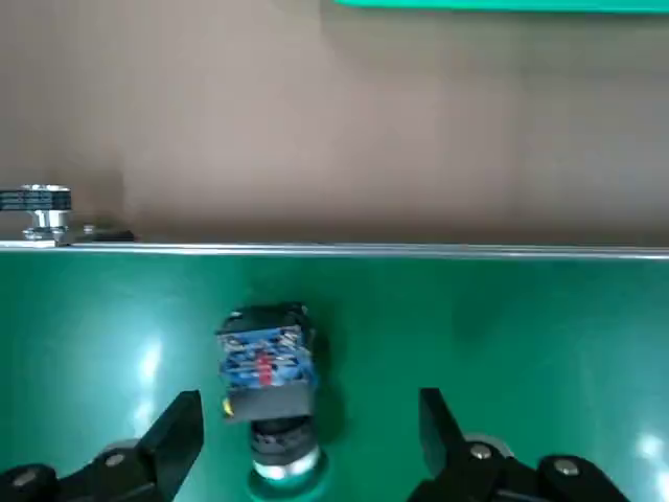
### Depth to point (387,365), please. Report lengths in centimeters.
Somewhere near 19 cm.

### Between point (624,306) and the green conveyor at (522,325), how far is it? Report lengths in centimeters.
Just about 5 cm.

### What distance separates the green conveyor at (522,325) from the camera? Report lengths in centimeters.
I'd say 19 cm.

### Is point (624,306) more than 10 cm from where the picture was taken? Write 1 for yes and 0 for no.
1

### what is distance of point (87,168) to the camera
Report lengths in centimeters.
That's 24 cm.

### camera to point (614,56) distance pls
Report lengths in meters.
The depth is 0.23 m.

